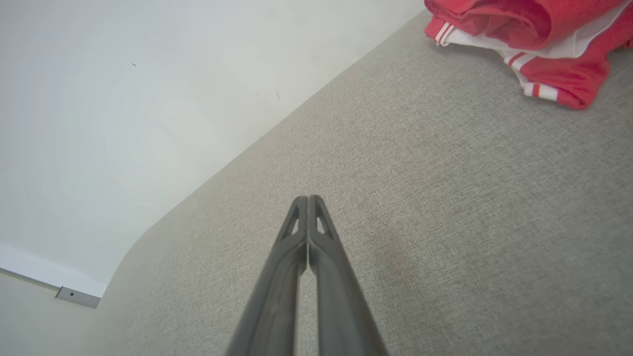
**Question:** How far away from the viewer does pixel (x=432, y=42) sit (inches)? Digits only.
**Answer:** 10.1

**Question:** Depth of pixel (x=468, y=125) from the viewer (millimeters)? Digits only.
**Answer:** 168

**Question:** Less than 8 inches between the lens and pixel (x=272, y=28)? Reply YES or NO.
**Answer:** NO

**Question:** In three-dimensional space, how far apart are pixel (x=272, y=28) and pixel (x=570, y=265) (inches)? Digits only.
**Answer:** 21.8

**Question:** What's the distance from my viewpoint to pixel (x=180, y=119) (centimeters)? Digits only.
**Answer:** 57.5

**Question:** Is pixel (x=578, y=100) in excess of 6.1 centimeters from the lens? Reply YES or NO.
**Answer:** YES

